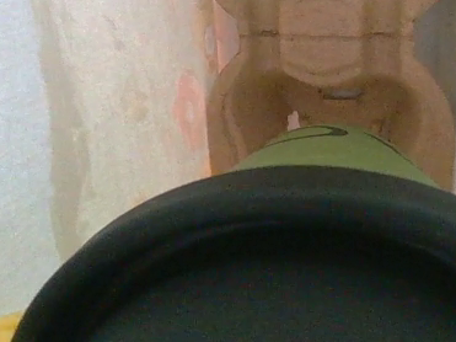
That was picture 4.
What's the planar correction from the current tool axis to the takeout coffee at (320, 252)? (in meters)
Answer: 0.002 metres to the right, 0.032 metres up
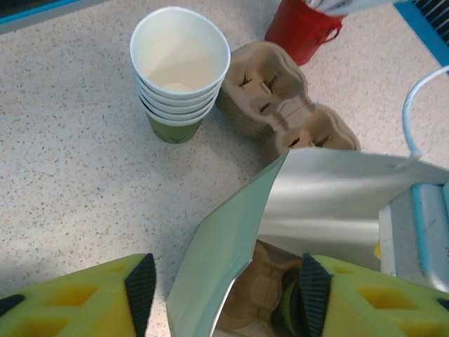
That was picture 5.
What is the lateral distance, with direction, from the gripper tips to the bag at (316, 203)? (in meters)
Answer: 0.065 metres to the right
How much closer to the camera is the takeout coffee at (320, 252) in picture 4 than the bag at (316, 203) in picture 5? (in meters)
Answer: 0.141 metres
